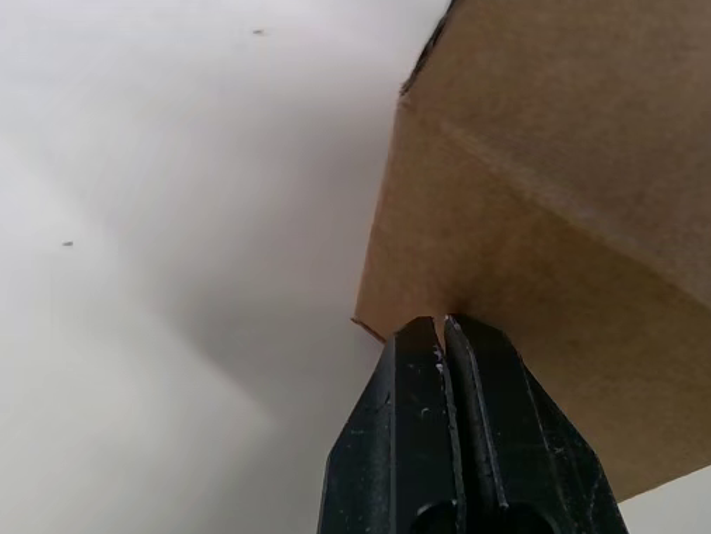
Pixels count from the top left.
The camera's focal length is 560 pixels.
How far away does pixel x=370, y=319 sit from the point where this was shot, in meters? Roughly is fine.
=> 0.11 m
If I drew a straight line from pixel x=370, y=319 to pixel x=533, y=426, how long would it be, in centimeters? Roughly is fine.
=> 5 cm
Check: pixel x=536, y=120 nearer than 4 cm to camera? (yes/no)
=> no
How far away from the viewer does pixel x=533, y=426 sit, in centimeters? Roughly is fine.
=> 6 cm
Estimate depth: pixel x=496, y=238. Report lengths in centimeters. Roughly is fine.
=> 8 cm
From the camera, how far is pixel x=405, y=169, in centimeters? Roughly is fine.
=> 8 cm
